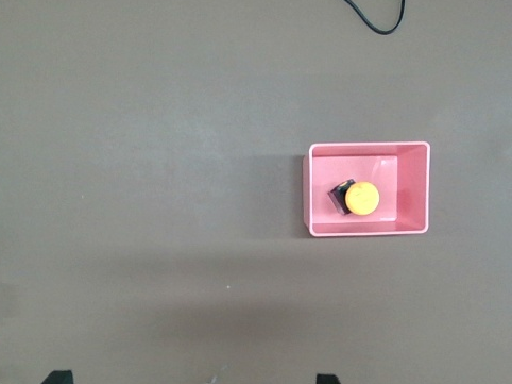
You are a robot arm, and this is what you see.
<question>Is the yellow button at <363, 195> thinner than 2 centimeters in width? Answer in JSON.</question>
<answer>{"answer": false}</answer>
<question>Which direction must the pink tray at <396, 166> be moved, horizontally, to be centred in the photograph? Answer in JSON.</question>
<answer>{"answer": "left"}</answer>
